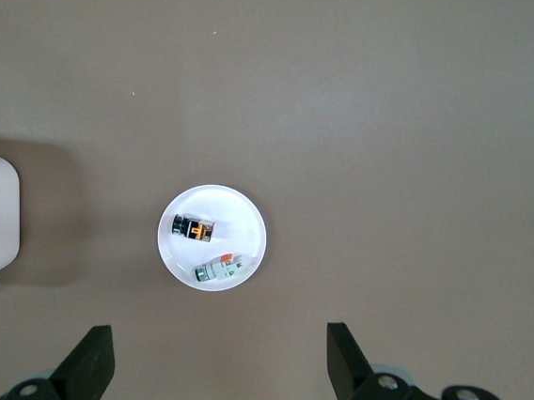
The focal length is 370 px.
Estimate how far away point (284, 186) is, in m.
0.63
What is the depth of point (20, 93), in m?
0.62
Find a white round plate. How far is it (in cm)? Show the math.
Position in the image: (238, 232)
Endpoints: (158, 238), (265, 238)
Size in pixels = 265 - 158 = 107 px
Actual size ≈ 18.4 cm
Distance = focal length · actual size / size in pixels = 370 · 18.4 / 107 = 63.6 cm
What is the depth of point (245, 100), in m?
0.61
